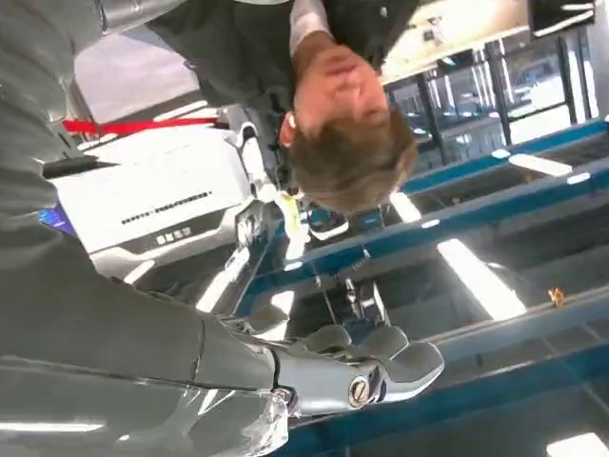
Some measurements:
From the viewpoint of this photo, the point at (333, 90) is 0.57 meters away.
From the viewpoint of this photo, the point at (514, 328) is 2.40 meters away.
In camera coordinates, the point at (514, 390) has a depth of 2.19 meters.
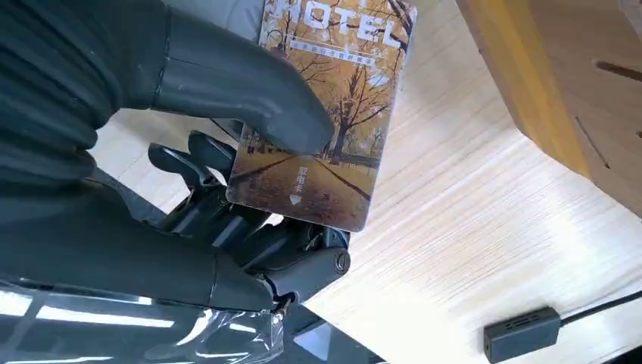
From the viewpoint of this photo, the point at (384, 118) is 0.13 meters away.
